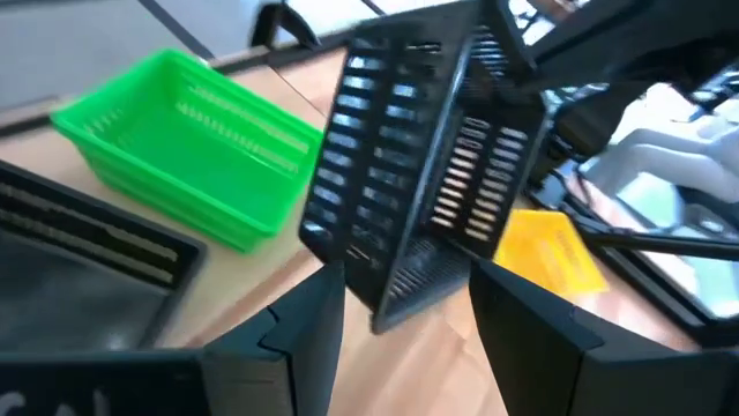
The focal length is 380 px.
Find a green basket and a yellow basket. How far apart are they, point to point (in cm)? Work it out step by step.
Green basket: at (188, 143), depth ≈ 32.2 cm
Yellow basket: at (543, 252), depth ≈ 50.5 cm
Gap in the image plane ≈ 40.6 cm
Depth gap = 50.5 − 32.2 = 18.3 cm
Distance = √(gap in the image plane² + depth gap²) = √(40.6² + 18.3²) = 44.5 cm
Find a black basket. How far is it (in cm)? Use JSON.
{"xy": [434, 126], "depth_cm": 10.7}
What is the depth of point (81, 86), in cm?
135.1
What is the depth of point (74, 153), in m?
0.286
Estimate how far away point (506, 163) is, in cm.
18.6
